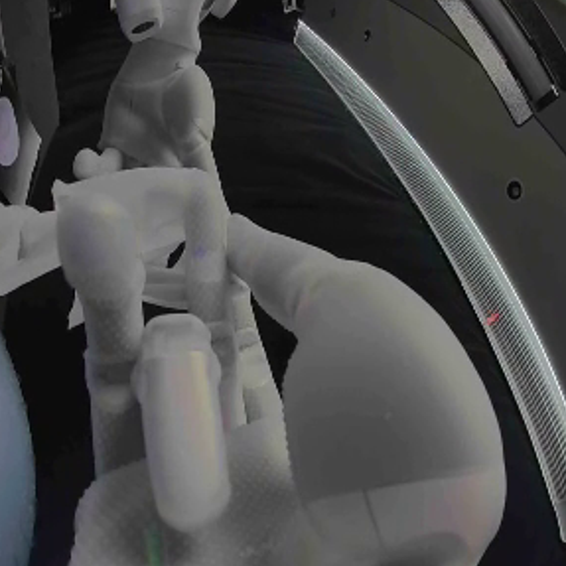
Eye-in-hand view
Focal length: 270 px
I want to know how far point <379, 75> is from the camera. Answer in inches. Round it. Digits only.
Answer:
61
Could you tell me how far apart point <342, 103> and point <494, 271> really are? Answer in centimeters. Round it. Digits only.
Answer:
140
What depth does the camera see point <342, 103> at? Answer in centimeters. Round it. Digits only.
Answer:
180
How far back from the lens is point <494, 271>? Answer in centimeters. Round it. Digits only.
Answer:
106
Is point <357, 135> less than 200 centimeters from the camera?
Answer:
Yes
